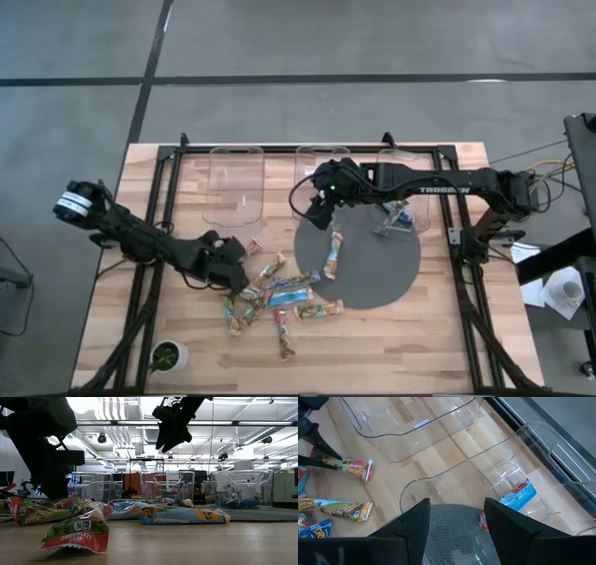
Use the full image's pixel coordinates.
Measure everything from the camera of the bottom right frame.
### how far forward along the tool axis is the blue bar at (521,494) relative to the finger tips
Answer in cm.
15.3 centimetres forward.

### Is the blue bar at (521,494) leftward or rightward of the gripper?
Right for the blue bar at (521,494).

